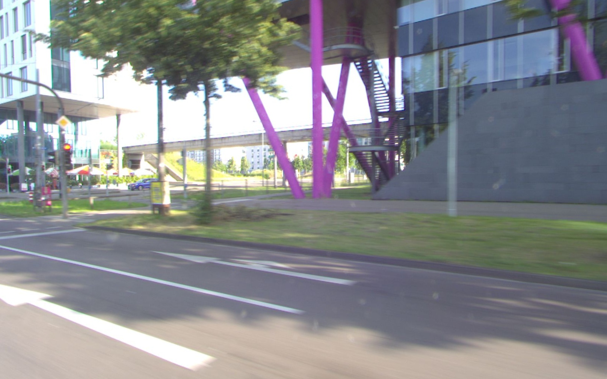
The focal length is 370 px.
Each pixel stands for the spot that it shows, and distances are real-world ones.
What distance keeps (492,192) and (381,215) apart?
285 inches

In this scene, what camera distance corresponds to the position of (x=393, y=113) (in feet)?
97.0

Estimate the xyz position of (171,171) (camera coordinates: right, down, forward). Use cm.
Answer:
(-2578, -343, 7155)

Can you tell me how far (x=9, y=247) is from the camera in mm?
8687

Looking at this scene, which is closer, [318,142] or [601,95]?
[601,95]

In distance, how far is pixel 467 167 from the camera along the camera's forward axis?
697 inches

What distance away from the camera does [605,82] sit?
48.9 ft

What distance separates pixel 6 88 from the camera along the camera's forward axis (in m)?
45.1

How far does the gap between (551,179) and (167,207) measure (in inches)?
639

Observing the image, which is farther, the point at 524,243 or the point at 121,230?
the point at 121,230

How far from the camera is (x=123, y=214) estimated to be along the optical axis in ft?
51.1

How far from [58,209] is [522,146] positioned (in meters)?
22.1

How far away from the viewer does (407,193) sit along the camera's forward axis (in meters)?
19.3

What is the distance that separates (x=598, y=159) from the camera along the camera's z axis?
1510 centimetres

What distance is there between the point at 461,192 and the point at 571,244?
9854 mm

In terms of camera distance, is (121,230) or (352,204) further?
(352,204)

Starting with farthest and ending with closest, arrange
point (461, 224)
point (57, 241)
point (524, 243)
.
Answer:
point (461, 224)
point (57, 241)
point (524, 243)

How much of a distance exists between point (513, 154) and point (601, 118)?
132 inches

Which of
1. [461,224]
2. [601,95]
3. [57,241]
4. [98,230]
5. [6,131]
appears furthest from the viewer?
[6,131]

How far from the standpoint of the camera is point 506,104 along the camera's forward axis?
54.9 ft

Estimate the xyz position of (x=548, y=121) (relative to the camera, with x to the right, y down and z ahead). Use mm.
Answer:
(10489, -2835, 15915)

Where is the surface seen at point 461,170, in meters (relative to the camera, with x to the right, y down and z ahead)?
(7.59, -0.87, 17.84)

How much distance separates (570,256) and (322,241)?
16.0 feet
